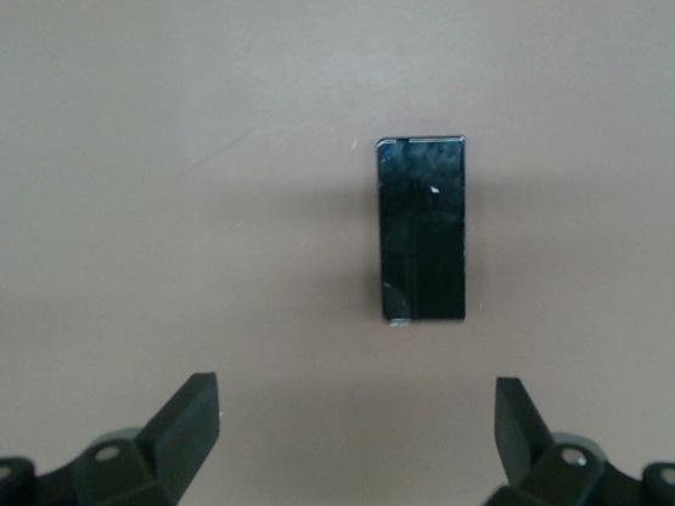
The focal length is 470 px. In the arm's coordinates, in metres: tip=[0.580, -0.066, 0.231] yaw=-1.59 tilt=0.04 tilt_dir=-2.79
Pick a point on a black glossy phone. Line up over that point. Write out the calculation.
Black glossy phone: at (420, 168)
Spot straight below the gripper: (372, 243)
Error right in the image ≈ 0.039 m
Error up in the image ≈ 0.063 m
Image right, in the arm's axes = (cos(yaw), sin(yaw)) = (cos(-1.59), sin(-1.59)) = (-0.019, -1.000)
Image up, in the arm's axes = (-sin(yaw), cos(yaw)) = (1.000, -0.019)
Move = error right * image right + error up * image up = 0.039 * (-0.019, -1.000) + 0.063 * (1.000, -0.019) = (0.062, -0.040) m
Target = tip + move = (0.580, -0.066) + (0.062, -0.040) = (0.642, -0.106) m
Length of the move = sqrt(0.062^2 + (-0.040)^2) = 0.074 m
Already lined up (within 0.02 m)? 0.074 >= 0.02, so no
